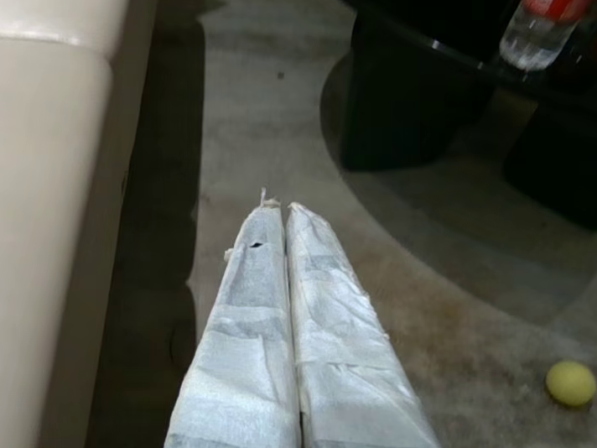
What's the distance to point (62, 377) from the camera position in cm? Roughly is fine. Around 37 cm.
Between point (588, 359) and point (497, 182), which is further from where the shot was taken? Point (497, 182).
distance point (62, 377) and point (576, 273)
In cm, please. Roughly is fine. Around 101 cm.
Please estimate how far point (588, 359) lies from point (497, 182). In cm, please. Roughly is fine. Around 43 cm.
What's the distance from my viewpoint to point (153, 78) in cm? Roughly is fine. Around 128 cm.
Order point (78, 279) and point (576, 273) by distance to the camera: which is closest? Point (78, 279).
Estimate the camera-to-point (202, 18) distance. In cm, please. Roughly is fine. Around 151 cm.
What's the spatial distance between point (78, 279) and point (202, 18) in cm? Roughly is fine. Around 125 cm.
